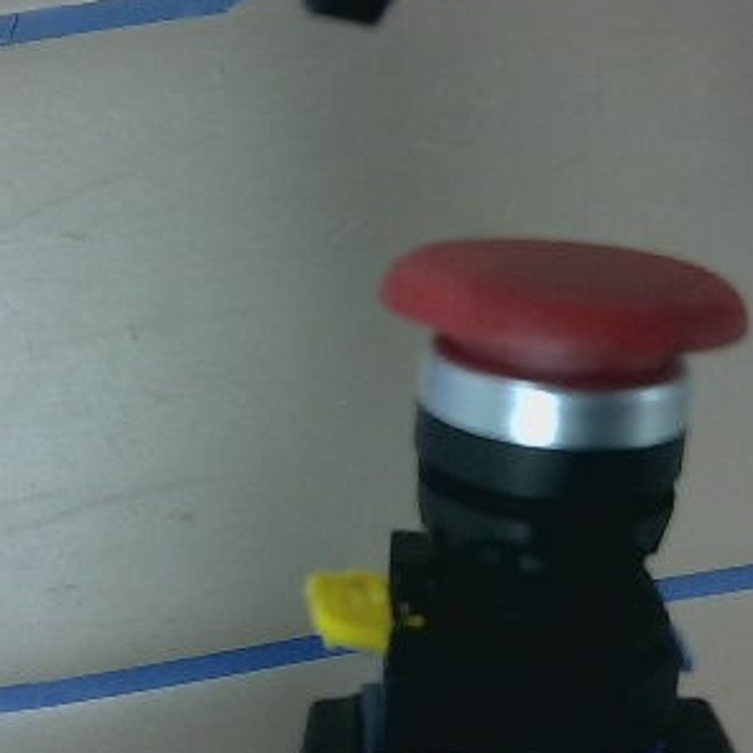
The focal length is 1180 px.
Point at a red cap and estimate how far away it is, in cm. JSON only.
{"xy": [519, 307], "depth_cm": 13.5}
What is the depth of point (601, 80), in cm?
42.2
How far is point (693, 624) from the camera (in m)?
0.459
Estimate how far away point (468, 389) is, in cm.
13.7
